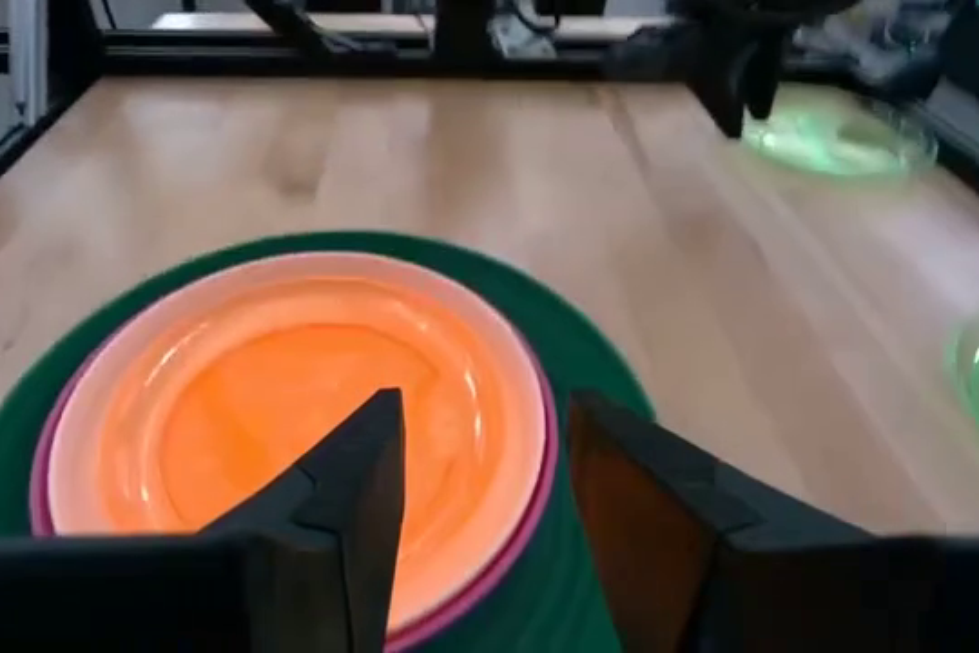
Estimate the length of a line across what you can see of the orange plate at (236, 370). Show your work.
Physical size ≈ 17.9 cm
Edge pixels: (97, 357), (534, 486)
Size in pixels = √((534 - 97)² + (486 - 357)²) = 456 px
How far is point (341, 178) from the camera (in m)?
0.43
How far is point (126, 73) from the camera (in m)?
0.56
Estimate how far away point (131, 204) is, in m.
0.40
